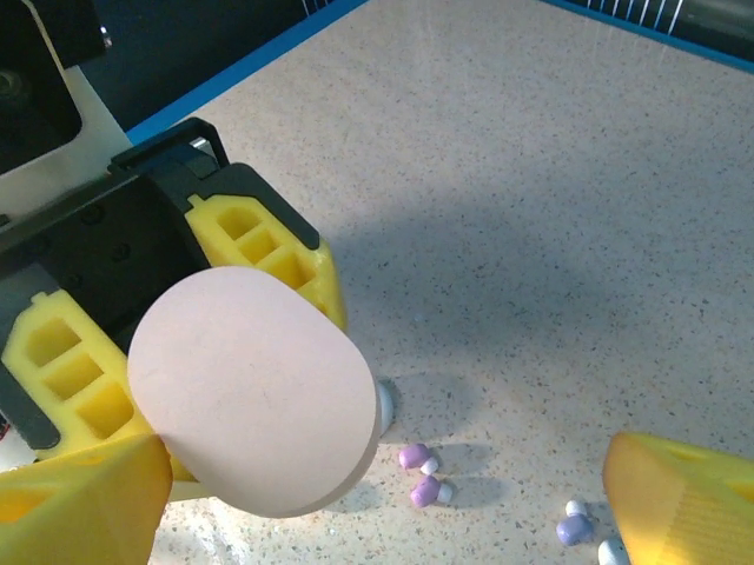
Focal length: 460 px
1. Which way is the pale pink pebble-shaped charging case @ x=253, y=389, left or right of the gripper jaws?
Left.
